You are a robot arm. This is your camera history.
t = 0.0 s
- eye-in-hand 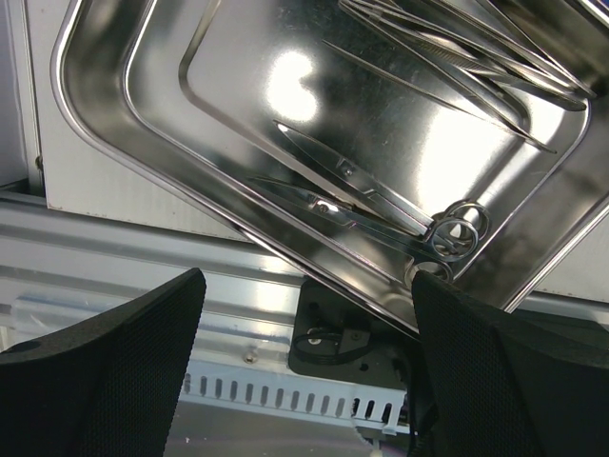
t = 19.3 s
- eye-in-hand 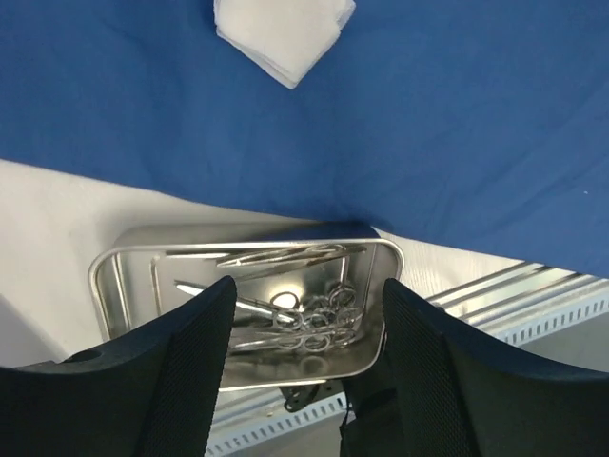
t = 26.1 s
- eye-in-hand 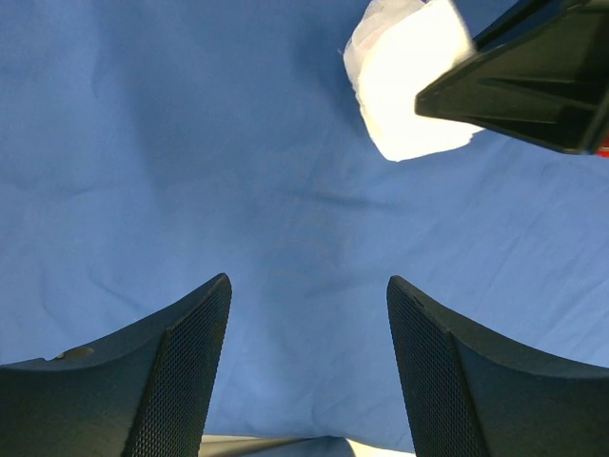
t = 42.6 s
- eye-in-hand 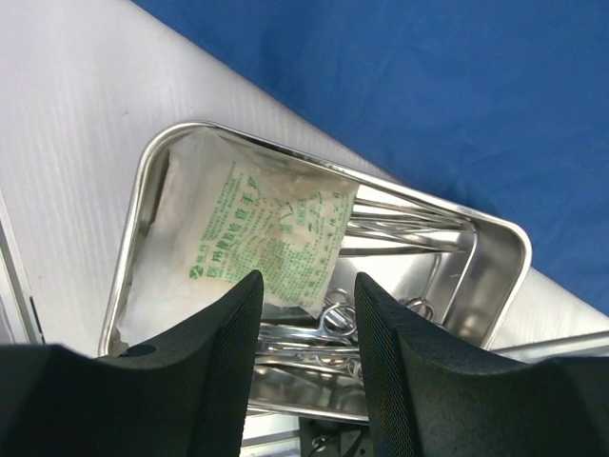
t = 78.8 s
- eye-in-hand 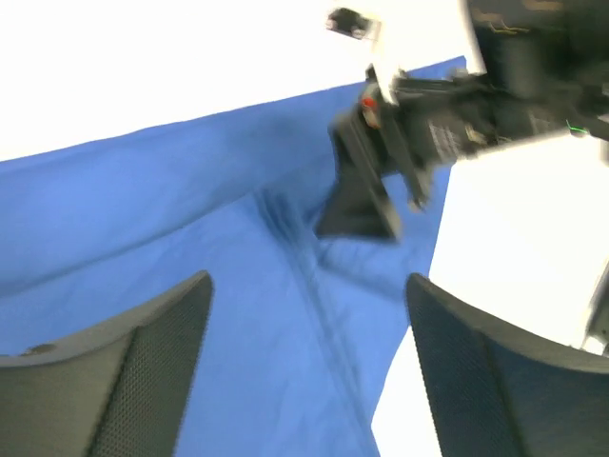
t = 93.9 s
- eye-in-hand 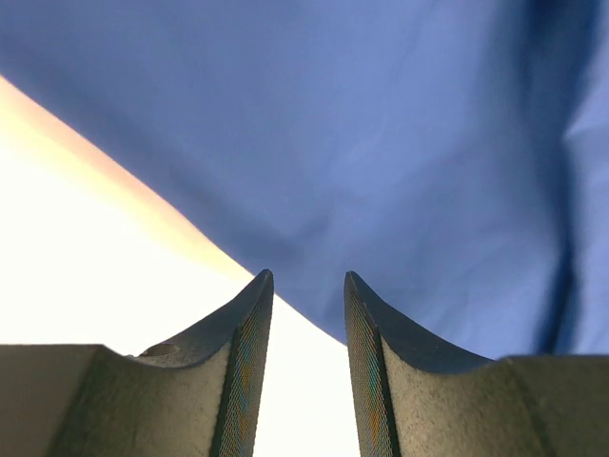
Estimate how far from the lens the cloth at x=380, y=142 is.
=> 180 mm
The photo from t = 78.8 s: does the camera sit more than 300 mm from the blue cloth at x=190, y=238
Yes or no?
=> yes
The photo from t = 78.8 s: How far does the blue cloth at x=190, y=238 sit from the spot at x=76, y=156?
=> 160 mm
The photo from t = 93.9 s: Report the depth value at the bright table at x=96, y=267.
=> 177 mm
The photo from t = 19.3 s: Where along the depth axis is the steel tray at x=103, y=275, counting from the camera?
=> 270 mm
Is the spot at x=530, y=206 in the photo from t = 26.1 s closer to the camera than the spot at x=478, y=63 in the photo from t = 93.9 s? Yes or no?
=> no
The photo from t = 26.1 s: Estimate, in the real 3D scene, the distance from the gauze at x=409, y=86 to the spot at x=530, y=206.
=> 165 mm
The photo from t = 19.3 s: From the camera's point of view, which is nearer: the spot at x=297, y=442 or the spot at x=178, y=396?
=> the spot at x=178, y=396
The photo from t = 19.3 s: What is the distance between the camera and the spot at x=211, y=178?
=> 285 mm
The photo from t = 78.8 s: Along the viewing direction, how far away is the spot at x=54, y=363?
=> 59 mm
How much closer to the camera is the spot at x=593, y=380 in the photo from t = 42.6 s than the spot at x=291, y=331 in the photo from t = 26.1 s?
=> 242 mm
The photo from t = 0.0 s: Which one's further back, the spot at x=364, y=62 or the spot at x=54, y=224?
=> the spot at x=54, y=224
